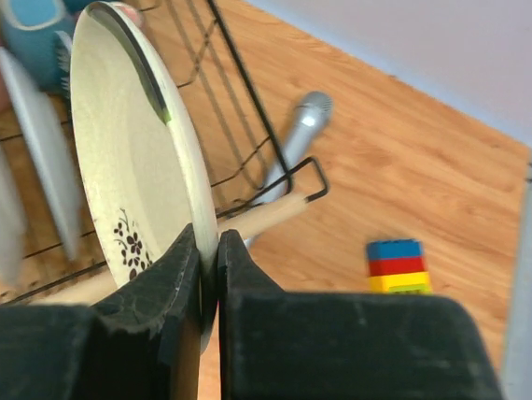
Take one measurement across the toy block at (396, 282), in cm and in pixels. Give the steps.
Actual span ≈ 7.3 cm
Edge pixels: (370, 282), (429, 282)
Span in pixels = 429 − 370 = 59 px
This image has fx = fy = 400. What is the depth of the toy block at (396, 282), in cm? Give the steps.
Distance = focal length × actual span / span in pixels = 400 × 7.3 / 59 = 49.5 cm
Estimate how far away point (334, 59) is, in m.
0.603
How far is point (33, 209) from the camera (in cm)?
45.1
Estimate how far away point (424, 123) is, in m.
0.608
